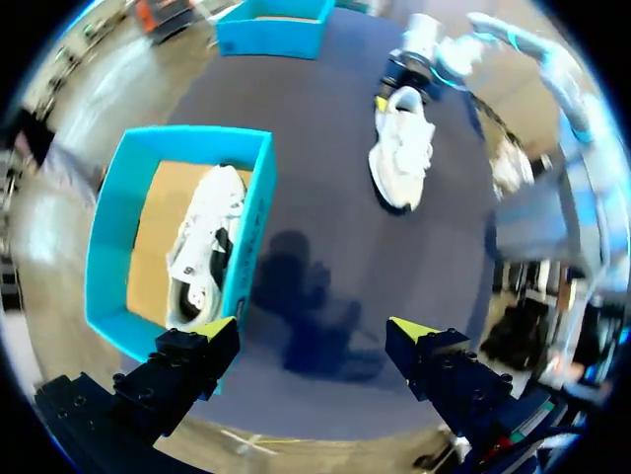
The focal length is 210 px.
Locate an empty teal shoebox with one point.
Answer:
(271, 34)

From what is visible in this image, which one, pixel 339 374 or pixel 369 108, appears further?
pixel 369 108

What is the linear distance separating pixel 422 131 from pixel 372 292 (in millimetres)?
341

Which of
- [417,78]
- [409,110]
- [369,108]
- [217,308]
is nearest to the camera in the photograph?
[217,308]

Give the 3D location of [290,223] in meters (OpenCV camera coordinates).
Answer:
(-0.043, -0.034, 0.386)

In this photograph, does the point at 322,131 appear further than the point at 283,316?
Yes

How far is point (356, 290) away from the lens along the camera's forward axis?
389mm

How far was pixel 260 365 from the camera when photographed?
1.153 feet

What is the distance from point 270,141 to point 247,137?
3.7 centimetres

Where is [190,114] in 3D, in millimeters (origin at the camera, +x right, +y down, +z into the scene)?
(-306, -319, 381)

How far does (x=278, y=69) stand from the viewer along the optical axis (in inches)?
16.56

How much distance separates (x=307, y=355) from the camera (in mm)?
365

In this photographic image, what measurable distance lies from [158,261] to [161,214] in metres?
0.097

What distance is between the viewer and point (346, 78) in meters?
0.441

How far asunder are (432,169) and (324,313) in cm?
42.5

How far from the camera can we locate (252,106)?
40.1 centimetres

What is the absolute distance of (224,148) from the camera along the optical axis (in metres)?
0.301

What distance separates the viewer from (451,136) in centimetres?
46.6
